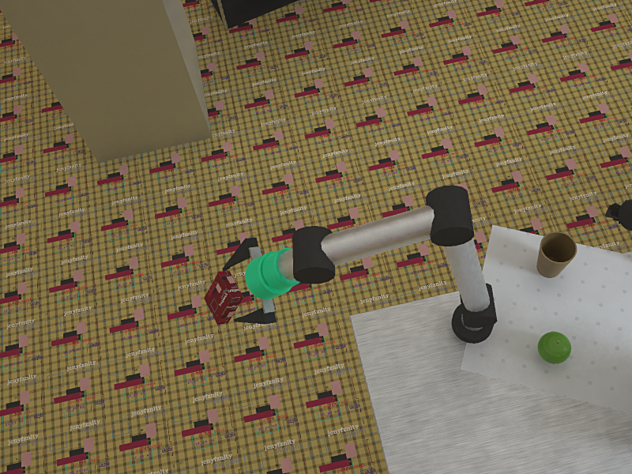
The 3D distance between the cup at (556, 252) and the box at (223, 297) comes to 80 cm.
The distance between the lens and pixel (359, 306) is 243 cm.
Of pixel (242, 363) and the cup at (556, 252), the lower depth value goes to the cup at (556, 252).
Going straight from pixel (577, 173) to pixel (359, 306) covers 93 cm.
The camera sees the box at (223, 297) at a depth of 146 cm.
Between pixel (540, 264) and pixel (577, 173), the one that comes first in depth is pixel (540, 264).
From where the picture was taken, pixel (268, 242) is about 257 cm away.
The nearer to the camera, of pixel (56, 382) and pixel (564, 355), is pixel (564, 355).
